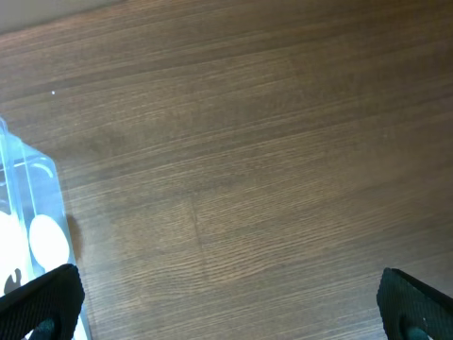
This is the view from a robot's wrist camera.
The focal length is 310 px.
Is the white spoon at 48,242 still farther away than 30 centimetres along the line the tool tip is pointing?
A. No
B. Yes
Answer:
A
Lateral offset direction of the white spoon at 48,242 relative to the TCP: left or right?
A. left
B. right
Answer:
A
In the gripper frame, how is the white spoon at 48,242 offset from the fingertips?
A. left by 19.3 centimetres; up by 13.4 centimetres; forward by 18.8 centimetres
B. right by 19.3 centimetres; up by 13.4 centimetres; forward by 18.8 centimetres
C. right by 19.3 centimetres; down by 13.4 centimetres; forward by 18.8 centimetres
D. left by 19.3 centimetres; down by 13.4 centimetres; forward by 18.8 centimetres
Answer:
D
